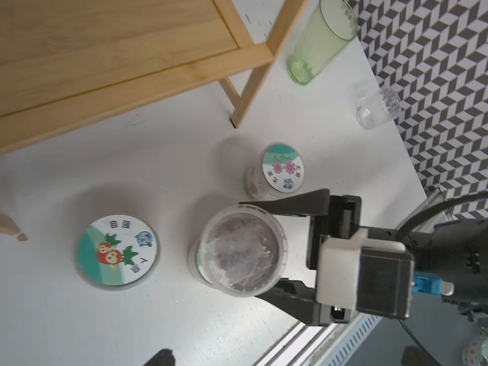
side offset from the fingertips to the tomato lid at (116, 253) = 0.181m left
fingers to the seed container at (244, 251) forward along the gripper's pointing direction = 0.092m
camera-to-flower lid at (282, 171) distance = 0.387m
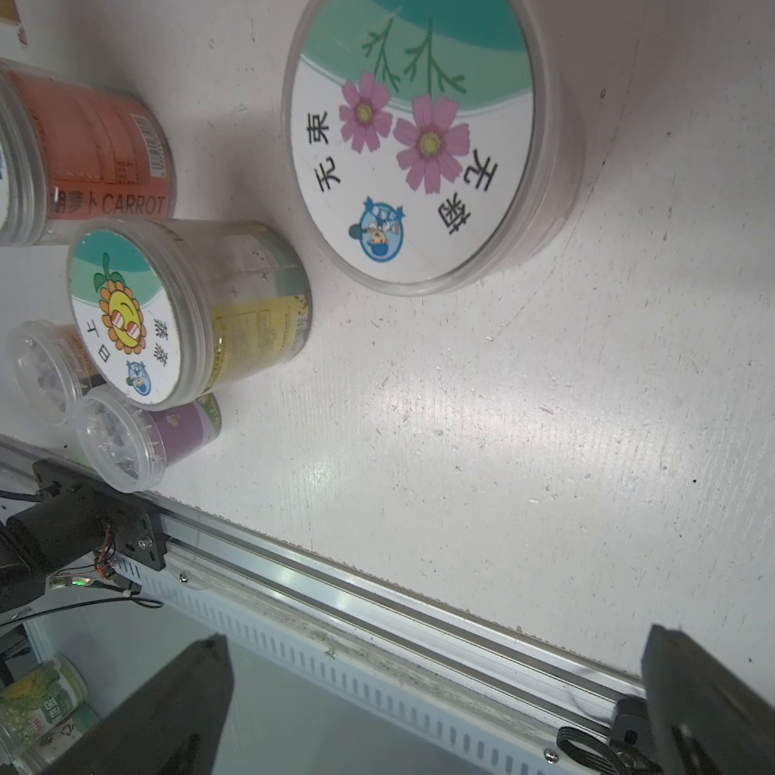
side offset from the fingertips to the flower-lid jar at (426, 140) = 0.003m right
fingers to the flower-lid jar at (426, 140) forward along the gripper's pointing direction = 0.072m
